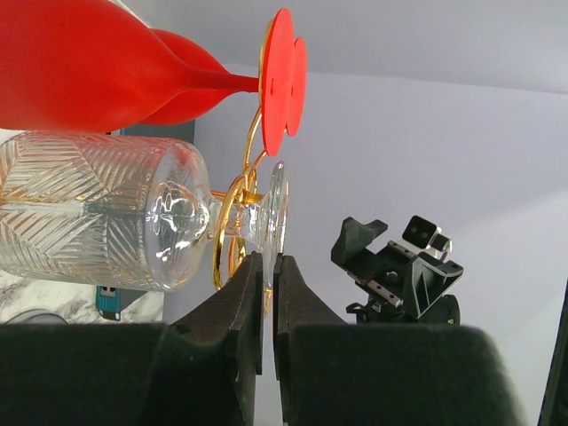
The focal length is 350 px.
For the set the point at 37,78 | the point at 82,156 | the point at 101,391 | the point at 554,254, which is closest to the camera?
the point at 101,391

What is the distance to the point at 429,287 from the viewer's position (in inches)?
16.56

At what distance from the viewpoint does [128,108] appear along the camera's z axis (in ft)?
0.625

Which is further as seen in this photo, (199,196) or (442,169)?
(442,169)

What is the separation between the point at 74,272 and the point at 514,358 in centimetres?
94.7

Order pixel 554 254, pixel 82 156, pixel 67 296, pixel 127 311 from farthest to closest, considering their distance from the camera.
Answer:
pixel 554 254
pixel 127 311
pixel 67 296
pixel 82 156

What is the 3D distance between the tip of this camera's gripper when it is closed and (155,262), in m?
0.047

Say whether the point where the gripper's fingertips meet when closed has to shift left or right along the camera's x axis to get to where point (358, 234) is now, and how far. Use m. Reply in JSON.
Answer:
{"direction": "right", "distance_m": 0.103}

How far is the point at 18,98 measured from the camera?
0.586 ft

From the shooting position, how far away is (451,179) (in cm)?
80.4

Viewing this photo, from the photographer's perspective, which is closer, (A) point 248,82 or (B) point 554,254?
(A) point 248,82

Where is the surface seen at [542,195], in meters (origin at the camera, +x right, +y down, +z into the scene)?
(0.575, -0.049, 0.772)

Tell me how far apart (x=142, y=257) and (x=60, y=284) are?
499 millimetres

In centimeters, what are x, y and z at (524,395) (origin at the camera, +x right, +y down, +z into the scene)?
(54.7, 41.0, 79.2)

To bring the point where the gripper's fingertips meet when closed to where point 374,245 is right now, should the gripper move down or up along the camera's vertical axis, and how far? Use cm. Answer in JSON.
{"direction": "down", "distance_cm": 4.9}

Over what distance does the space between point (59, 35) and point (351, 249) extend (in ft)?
1.274

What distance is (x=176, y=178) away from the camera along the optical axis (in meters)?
0.136

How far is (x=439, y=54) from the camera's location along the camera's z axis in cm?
67.3

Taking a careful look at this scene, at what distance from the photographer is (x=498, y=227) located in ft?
2.591

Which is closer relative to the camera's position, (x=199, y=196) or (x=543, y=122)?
(x=199, y=196)

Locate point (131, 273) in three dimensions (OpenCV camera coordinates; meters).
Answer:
(-0.059, 0.021, 0.131)

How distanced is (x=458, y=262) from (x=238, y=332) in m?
0.850

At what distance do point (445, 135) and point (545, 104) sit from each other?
0.221 metres

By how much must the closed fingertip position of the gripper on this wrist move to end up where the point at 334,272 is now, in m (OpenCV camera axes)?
(0.123, 0.118, 0.706)

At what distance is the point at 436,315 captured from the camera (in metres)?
0.482

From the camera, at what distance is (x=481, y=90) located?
2.584 feet

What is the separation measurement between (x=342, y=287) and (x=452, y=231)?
0.951ft
